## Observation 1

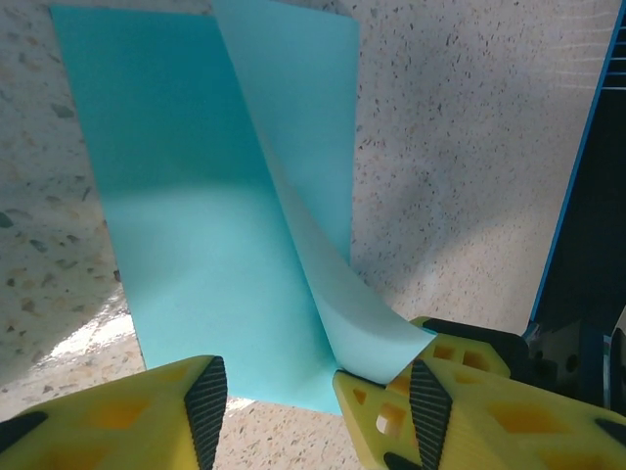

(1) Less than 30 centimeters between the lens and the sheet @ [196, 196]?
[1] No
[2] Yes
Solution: [2]
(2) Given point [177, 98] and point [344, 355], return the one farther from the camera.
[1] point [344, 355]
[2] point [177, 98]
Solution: [1]
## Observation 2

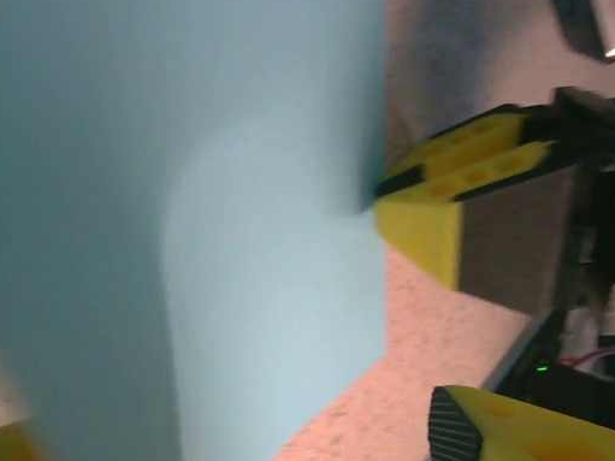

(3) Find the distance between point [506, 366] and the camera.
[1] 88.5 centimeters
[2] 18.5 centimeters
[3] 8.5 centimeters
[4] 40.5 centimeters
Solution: [4]
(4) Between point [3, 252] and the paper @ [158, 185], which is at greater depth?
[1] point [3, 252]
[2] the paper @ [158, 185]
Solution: [2]
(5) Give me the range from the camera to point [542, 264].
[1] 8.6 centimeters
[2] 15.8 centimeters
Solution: [2]
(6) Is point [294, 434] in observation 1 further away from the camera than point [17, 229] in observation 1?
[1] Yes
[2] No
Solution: [1]
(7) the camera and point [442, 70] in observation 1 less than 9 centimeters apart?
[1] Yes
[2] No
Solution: [2]
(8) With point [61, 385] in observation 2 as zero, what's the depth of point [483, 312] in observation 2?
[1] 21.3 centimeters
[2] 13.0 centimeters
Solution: [1]
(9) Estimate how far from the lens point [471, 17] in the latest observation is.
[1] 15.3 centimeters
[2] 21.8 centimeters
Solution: [2]
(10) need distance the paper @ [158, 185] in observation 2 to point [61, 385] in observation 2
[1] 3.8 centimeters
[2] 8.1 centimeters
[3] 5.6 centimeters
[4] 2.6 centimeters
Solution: [3]
